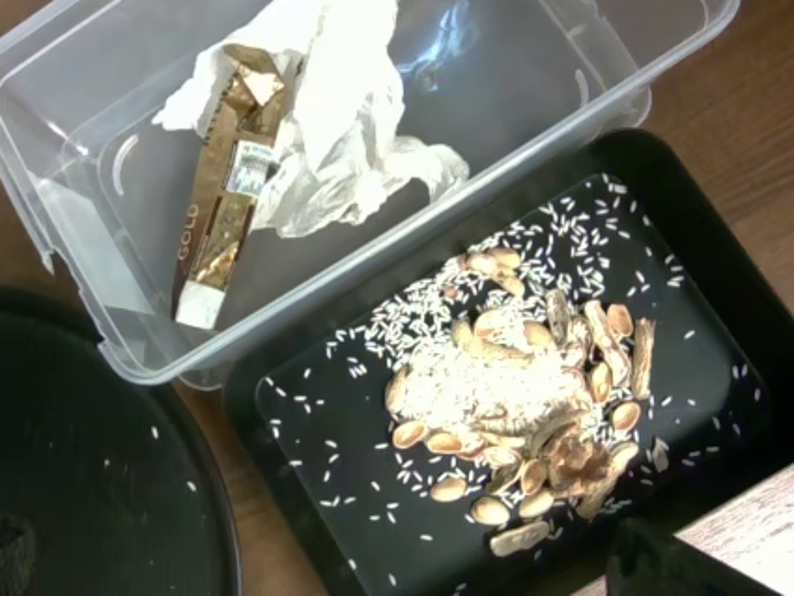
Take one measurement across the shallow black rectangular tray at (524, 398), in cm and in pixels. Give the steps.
Real span ≈ 27.2 cm
Opposite edges: (295, 534), (752, 264)
Span in pixels = √((752 − 295)² + (534 − 264)²) = 531 px
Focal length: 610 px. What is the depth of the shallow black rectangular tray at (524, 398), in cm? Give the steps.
Distance = focal length × real span ÷ span in pixels = 610 × 27.2 ÷ 531 = 31.2 cm
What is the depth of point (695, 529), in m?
0.327
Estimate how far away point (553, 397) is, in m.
0.335
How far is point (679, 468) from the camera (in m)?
0.328
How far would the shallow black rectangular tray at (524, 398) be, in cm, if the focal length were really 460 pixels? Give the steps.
Distance = focal length × real span ÷ span in pixels = 460 × 27.2 ÷ 531 = 23.6 cm
